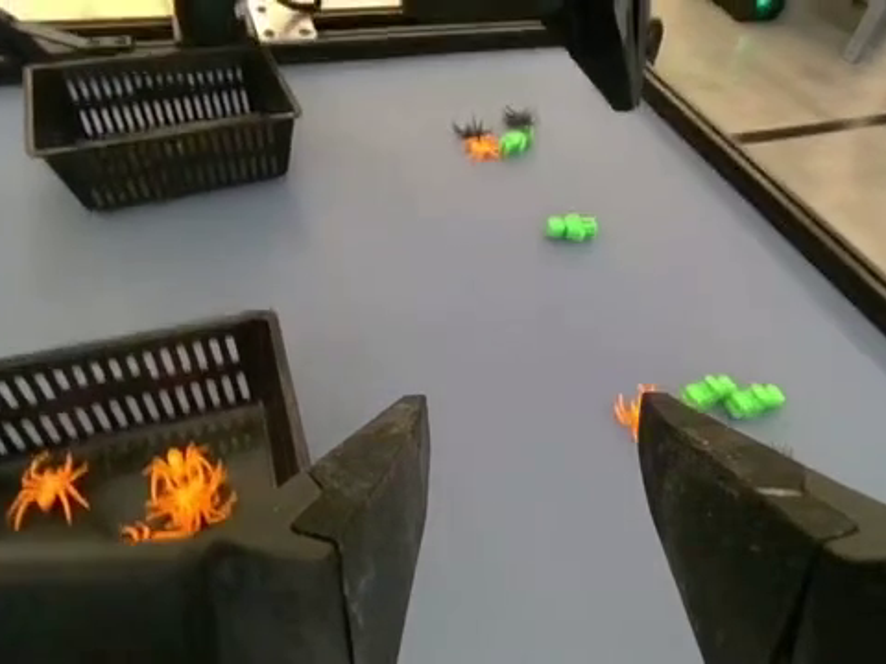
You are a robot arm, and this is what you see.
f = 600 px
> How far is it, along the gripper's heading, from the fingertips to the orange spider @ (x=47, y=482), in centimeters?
Around 11.9 cm.
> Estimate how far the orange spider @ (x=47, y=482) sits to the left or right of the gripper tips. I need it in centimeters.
19.4 cm to the left.
